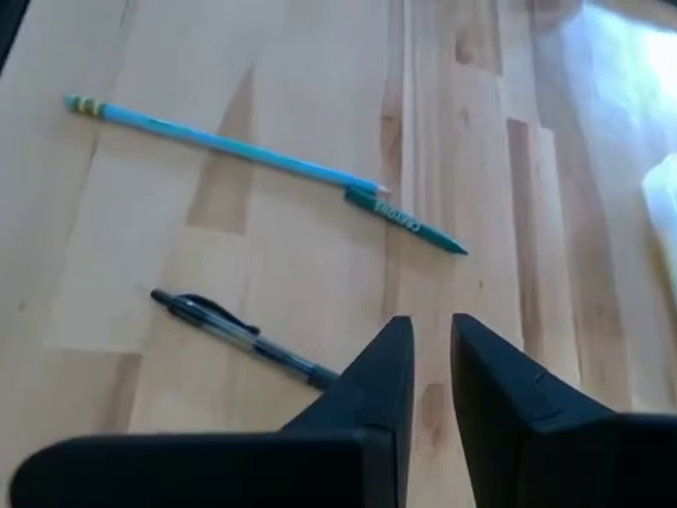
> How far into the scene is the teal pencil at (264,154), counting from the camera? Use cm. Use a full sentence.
The camera sees the teal pencil at (264,154) at a depth of 27.7 cm.
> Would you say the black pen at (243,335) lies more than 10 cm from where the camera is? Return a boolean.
true
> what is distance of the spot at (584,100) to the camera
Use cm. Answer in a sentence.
The distance from the camera to the spot at (584,100) comes out to 37.8 cm.
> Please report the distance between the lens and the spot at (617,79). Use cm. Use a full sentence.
The camera is separated from the spot at (617,79) by 40.1 cm.
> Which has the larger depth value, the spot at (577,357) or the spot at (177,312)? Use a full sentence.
Comparing the spot at (177,312) and the spot at (577,357), the more distant object is the spot at (577,357).
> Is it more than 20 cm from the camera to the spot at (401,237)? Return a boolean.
true
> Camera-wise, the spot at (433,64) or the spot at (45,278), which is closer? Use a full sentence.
Looking at the spot at (433,64) and the spot at (45,278), the camera sits closer to the spot at (45,278).
